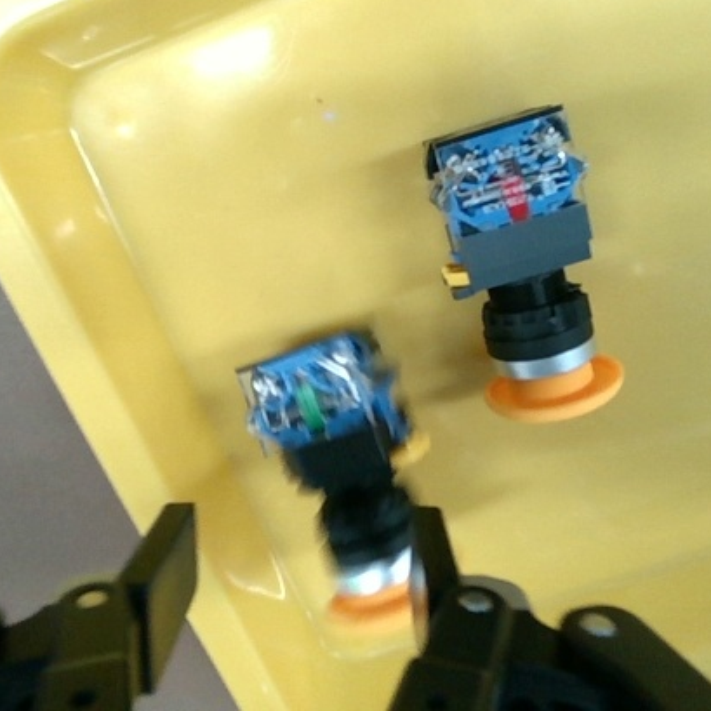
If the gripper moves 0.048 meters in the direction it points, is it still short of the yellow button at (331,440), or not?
no
